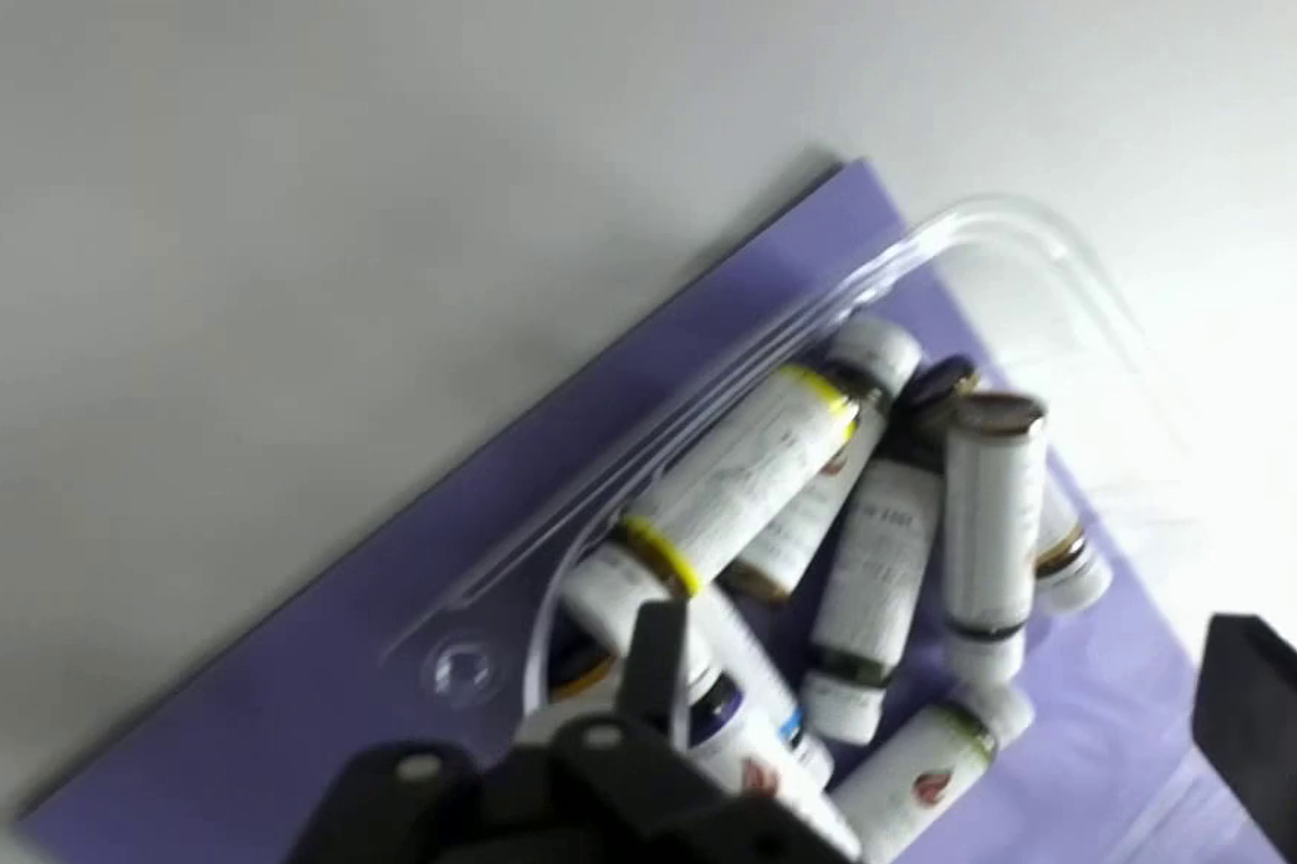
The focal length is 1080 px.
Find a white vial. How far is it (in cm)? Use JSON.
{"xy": [754, 458], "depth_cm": 23.5}
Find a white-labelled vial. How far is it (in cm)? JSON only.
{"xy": [931, 760], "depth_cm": 28.3}
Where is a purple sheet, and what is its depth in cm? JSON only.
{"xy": [172, 819], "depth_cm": 23.5}
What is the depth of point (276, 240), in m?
0.238
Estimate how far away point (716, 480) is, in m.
0.234
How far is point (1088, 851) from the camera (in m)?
0.332
